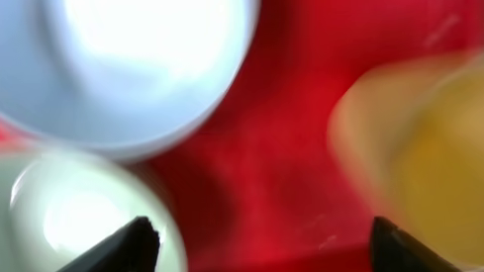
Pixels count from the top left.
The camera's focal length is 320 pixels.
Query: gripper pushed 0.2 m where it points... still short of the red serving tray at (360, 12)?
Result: no
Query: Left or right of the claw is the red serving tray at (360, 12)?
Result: right
